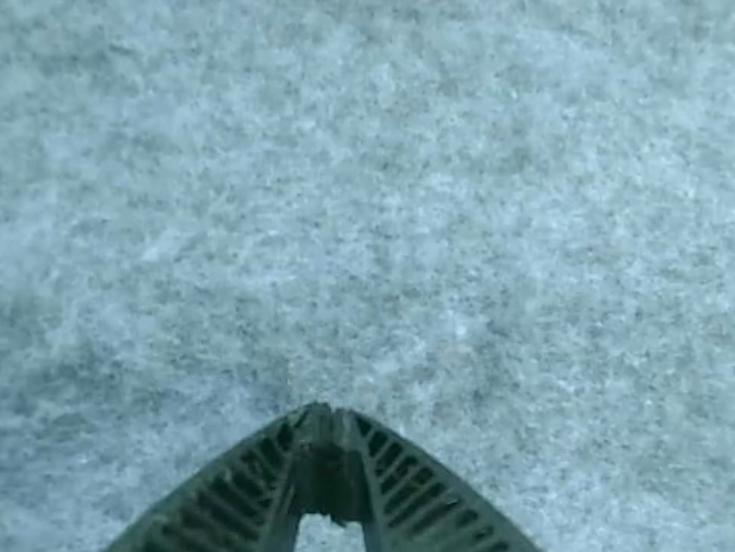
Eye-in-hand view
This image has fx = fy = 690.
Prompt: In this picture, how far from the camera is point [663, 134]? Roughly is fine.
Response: 18cm.

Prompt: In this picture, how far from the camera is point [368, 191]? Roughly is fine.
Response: 16cm.

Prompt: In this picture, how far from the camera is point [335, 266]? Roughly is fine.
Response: 15cm.

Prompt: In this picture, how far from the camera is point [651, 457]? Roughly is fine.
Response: 15cm.

